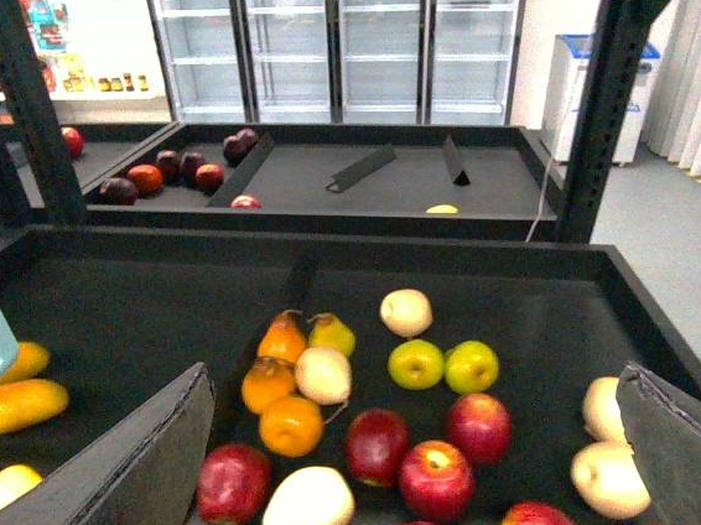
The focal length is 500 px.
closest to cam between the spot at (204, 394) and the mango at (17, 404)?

The spot at (204, 394).

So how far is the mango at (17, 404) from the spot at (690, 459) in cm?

Approx. 74.3 centimeters.

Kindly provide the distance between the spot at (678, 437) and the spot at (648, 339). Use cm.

Approx. 78.5 centimeters.

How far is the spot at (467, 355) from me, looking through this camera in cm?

Approx. 70.0 centimeters.

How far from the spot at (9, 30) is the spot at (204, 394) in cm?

Approx. 111.6 centimeters.

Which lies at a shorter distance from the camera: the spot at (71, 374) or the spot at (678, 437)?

The spot at (678, 437).

